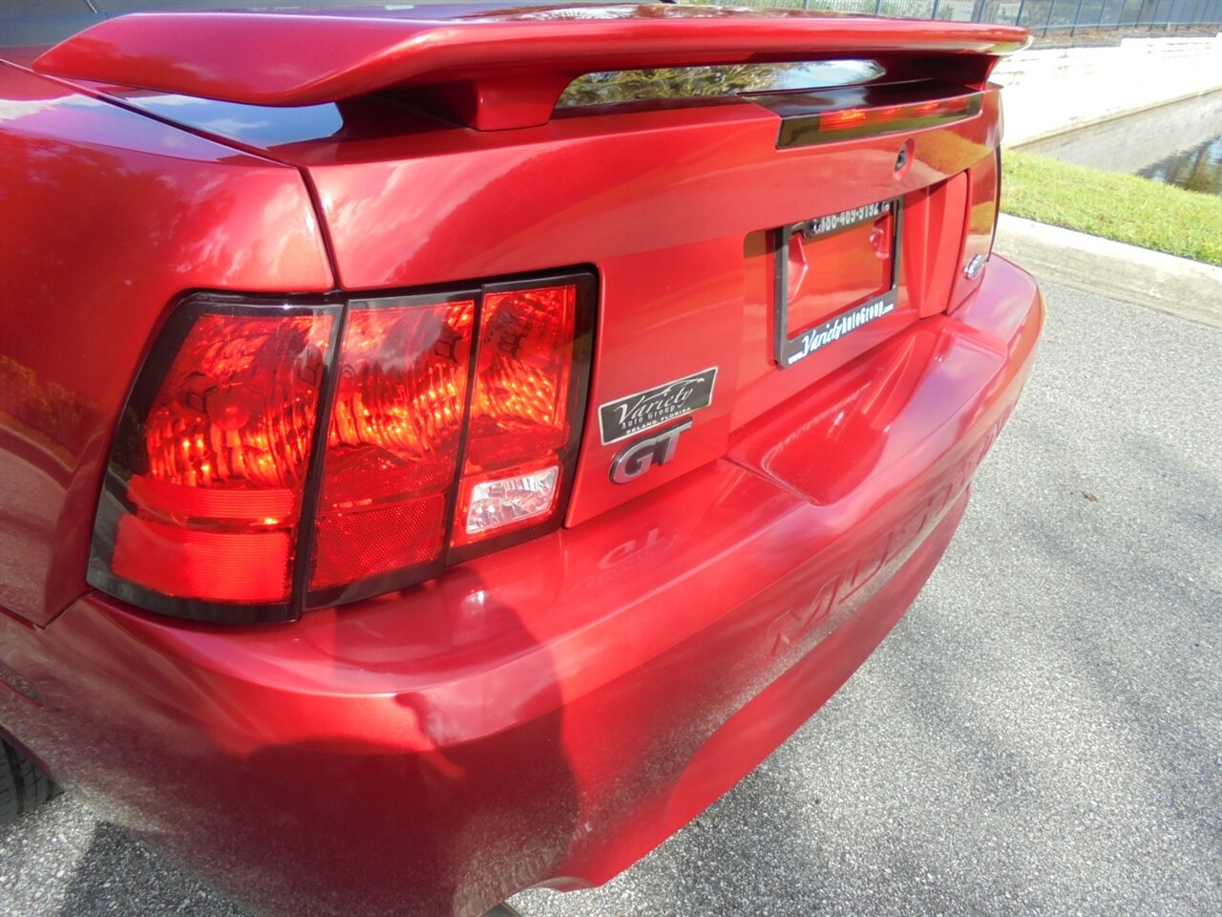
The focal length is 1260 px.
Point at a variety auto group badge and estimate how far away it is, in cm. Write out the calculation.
Pixel: (655, 406)
Endpoints: (599, 429), (716, 378)
Apparent span = sqrt((716 - 599)^2 + (429 - 378)^2) = 128 px
True span ≈ 10.2 cm
Depth = focal length * true span / apparent span = 1260 * 10.2 / 128 = 100.4 cm
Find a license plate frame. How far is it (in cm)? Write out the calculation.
Pixel: (846, 313)
Endpoints: (779, 367), (887, 199)
Apparent span = sqrt((887 - 779)^2 + (367 - 199)^2) = 200 px
True span ≈ 19.3 cm
Depth = focal length * true span / apparent span = 1260 * 19.3 / 200 = 121.6 cm
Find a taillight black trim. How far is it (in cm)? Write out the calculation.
Pixel: (317, 458)
Endpoints: (93, 535), (592, 336)
Apparent span = sqrt((592 - 93)^2 + (535 - 336)^2) = 537 px
True span ≈ 37.0 cm
Depth = focal length * true span / apparent span = 1260 * 37.0 / 537 = 86.8 cm
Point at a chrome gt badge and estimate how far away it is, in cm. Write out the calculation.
Pixel: (646, 454)
Endpoints: (611, 477), (690, 423)
Apparent span = sqrt((690 - 611)^2 + (477 - 423)^2) = 96 px
True span ≈ 7.7 cm
Depth = focal length * true span / apparent span = 1260 * 7.7 / 96 = 101.1 cm
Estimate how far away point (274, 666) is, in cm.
85.7
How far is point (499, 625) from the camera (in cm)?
90.3
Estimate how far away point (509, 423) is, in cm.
92.4
